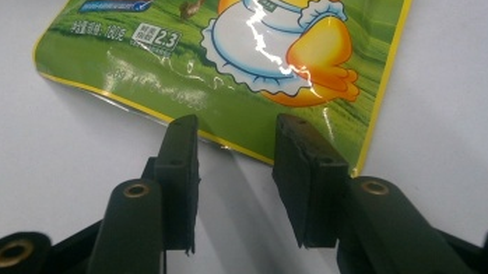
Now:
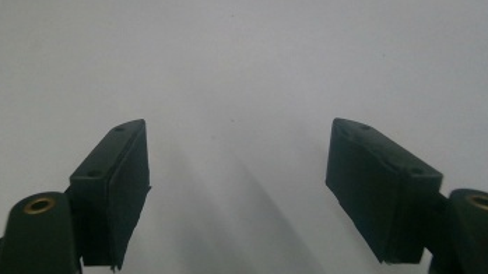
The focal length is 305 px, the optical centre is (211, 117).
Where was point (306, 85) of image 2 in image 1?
[399, 115]
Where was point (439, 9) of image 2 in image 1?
out of view
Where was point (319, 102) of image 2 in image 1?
[418, 142]
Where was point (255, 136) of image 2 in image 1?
hidden
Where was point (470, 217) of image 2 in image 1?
on the gripper
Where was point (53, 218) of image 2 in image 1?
on the gripper
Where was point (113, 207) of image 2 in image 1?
on the gripper
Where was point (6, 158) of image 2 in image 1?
[16, 201]
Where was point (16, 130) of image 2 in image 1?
[28, 165]
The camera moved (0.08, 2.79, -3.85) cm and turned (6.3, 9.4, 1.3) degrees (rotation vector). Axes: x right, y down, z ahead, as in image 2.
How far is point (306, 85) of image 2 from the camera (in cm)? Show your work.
In image 1: (399, 115)
Lens distortion: small
Corrected for the turn = (399, 115) rotated by (-6.3, -9.4, -1.3) degrees = (337, 144)
Shift in y = 144 - 85 = 59 px
Pixels from centre = 144 - 117 = 27 px
Depth = (focal length * move down - pixels from centre * move ahead) / shift = (305 * 2.79 - 27 * (-3.85)) / 59 = (850.95 - (-103.95)) / 59 = 954.9 / 59 = 16.2 cm
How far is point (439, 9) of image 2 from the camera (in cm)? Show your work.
In image 1: out of view, so can't triangulate
Depth ~ 20.0 cm
